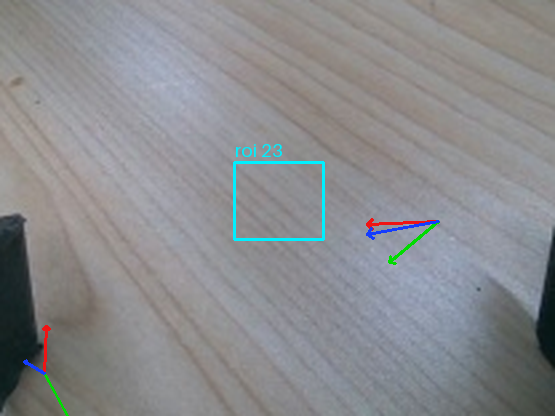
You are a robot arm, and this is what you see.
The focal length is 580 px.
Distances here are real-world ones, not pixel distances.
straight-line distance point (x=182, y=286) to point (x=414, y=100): 0.062 metres
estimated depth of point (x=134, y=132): 0.115 metres
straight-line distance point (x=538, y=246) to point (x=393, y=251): 0.027 metres
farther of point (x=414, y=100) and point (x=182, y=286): point (x=414, y=100)
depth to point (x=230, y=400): 0.093 metres
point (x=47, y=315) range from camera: 0.097 metres
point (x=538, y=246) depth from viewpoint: 0.110 metres
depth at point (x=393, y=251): 0.107 metres
